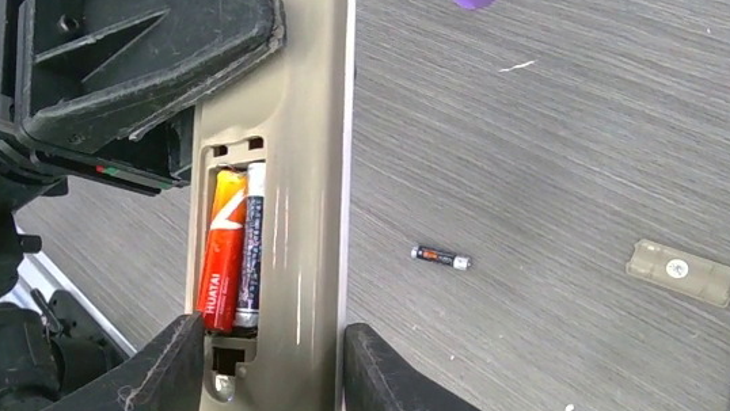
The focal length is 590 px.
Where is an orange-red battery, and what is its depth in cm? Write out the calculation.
Location: (227, 219)
Endpoints: (213, 329), (234, 171)
Size in the image = sqrt((234 - 213)**2 + (329 - 171)**2) = 159 px
Actual size ~ 4.1 cm
Distance = focal length * actual size / size in the image = 590 * 4.1 / 159 = 15.2 cm
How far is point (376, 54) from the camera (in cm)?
47.9
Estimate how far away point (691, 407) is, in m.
0.34
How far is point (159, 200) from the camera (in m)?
0.58
